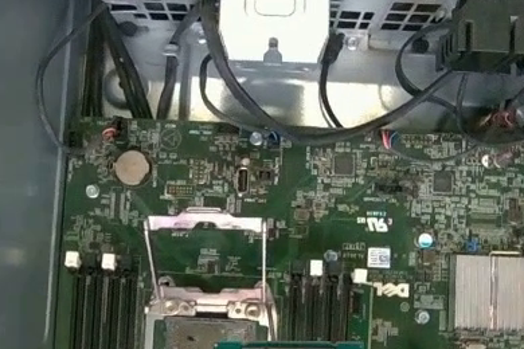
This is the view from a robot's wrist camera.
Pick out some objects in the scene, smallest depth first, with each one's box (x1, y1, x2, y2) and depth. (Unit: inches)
1. black cable: [34, 4, 107, 154]; 10.8 in
2. black memory slot: [320, 267, 341, 341]; 11.9 in
3. black memory slot: [286, 270, 304, 341]; 11.9 in
4. black cable: [318, 32, 345, 129]; 12.6 in
5. black cable: [101, 13, 153, 119]; 12.8 in
6. black cable: [156, 5, 200, 119]; 12.9 in

